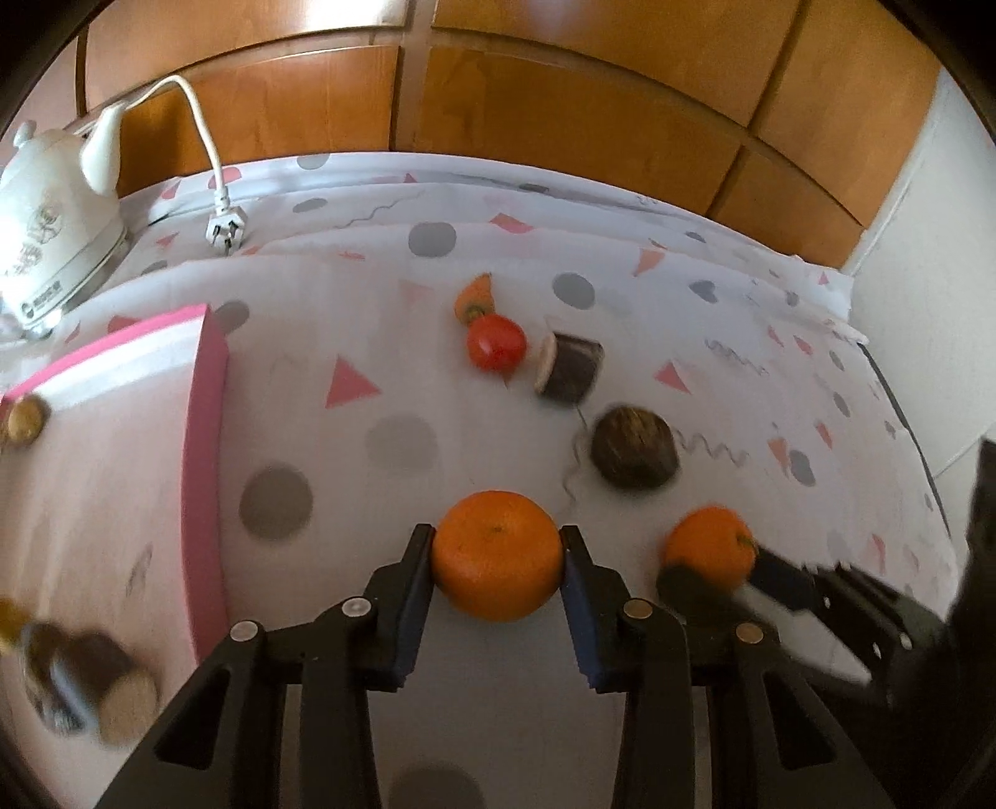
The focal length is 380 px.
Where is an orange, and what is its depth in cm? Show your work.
Position in the image: (498, 553)
Edge pixels: (431, 556), (563, 556)
Size in pixels = 563 - 431 = 132 px
Real size: about 3.7 cm
Depth = focal length * real size / size in pixels = 380 * 3.7 / 132 = 10.7 cm
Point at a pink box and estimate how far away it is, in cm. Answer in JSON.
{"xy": [208, 449], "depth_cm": 11.6}
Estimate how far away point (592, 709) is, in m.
0.106
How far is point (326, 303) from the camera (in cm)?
18.2
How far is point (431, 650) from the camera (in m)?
0.110
